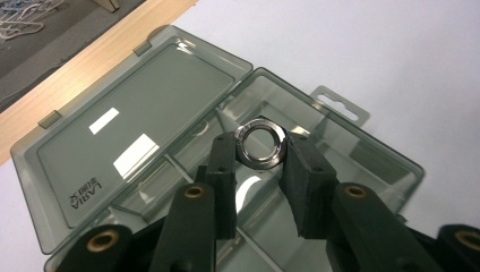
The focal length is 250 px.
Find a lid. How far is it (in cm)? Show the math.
Position in the image: (130, 153)
Edge pixels: (28, 205), (204, 42)
Size in the image = √((204 - 28)² + (205 - 42)²) = 240 px
Actual size ≈ 20.1 cm
Depth = focal length · actual size / size in the image = 250 · 20.1 / 240 = 20.9 cm
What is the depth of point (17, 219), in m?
0.208
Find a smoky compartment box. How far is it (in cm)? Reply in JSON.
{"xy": [362, 164], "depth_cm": 17.7}
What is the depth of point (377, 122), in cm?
20.0
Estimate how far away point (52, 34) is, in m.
1.396
